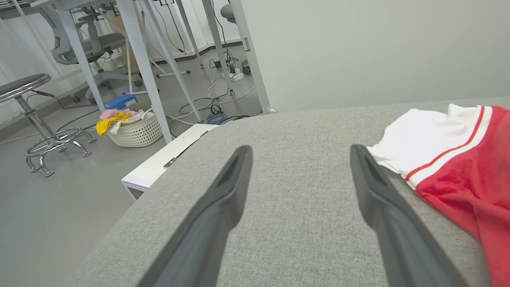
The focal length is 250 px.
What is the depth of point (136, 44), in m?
0.919
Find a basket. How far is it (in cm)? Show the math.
Location: (139, 133)
Opposite edges: (132, 122), (138, 147)
Apparent size = √((138 - 132)² + (147 - 122)²) = 26 px
Physical size ≈ 13.2 cm
Distance = focal length × physical size / apparent size = 250 × 13.2 / 26 = 126.9 cm
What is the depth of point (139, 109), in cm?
142.2
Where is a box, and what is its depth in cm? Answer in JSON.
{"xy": [118, 103], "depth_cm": 141.1}
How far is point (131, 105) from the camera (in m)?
1.450
